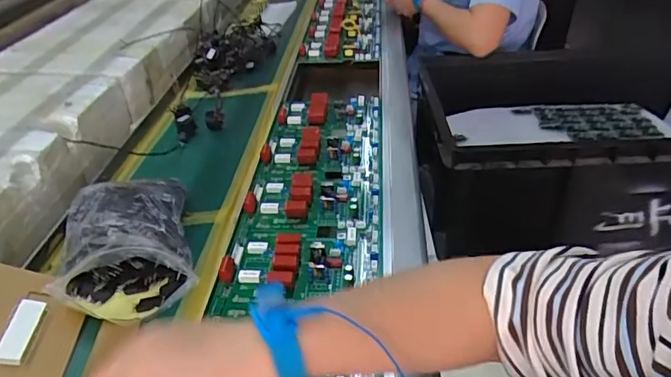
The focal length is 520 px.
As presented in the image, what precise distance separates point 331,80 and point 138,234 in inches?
30.39

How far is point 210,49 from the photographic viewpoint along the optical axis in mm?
952

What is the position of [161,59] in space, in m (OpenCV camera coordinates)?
(-0.340, -0.252, 1.017)

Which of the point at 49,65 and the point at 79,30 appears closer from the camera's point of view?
the point at 49,65

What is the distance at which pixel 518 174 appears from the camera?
760 millimetres

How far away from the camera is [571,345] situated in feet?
1.025

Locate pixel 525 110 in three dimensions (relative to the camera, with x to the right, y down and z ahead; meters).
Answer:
(0.359, -0.147, 0.982)

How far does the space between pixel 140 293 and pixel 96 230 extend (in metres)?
0.081

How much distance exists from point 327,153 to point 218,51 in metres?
0.399

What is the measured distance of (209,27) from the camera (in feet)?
3.713

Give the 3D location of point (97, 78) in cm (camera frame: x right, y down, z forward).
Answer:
(-39.4, -18.2, 86.0)

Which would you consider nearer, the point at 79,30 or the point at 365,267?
the point at 365,267

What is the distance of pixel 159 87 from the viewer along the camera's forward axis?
3.299 feet

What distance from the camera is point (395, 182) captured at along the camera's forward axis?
74.1cm

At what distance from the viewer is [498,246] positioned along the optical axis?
875 millimetres

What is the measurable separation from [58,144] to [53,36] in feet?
1.397

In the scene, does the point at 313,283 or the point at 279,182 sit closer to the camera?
the point at 313,283

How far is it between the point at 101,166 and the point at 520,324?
2.181 feet

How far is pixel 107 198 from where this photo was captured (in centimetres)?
56.9

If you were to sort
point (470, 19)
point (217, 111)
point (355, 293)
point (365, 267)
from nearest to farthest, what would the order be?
1. point (355, 293)
2. point (365, 267)
3. point (217, 111)
4. point (470, 19)

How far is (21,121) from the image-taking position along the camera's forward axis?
72.8cm

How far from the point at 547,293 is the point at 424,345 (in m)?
0.089

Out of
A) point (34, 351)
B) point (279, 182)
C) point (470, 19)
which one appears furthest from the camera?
point (470, 19)
